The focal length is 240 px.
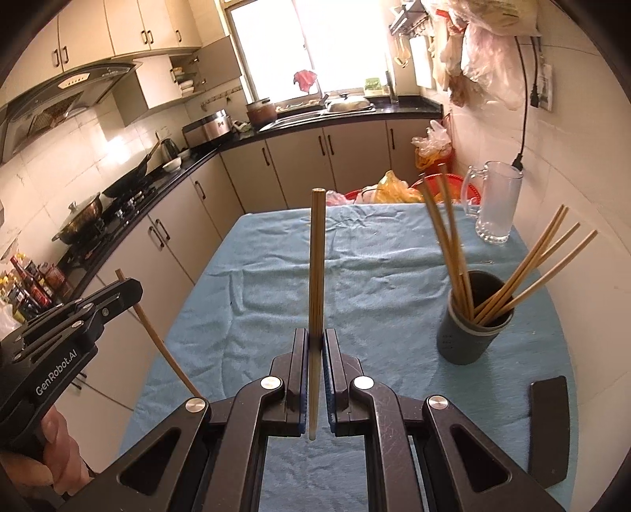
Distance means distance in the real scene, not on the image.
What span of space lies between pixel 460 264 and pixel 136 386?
1.228 meters

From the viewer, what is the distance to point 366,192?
34.31 inches

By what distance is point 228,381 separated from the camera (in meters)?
0.317

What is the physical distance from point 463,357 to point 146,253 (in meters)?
1.187

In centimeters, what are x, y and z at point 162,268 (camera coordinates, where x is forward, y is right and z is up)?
(103.1, -72.9, 1.7)

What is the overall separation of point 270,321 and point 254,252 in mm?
193

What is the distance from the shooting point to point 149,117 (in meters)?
1.286

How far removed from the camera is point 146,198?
102.6 cm

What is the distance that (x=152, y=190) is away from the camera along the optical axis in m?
1.101

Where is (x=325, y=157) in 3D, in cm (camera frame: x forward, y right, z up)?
(136.5, 8.8, 70.2)

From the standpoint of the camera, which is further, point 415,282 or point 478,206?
point 478,206

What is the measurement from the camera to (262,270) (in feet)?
1.537

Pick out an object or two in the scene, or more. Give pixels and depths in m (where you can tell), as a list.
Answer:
- dark holder cup [474,327]: 0.198 m
- worktop [355,276]: 0.408 m
- clear glass mug [495,204]

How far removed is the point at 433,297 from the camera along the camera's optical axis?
0.340 meters

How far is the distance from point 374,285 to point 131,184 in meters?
1.330

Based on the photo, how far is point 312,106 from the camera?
153.2cm

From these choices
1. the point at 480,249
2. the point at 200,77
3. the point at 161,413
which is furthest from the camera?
the point at 200,77
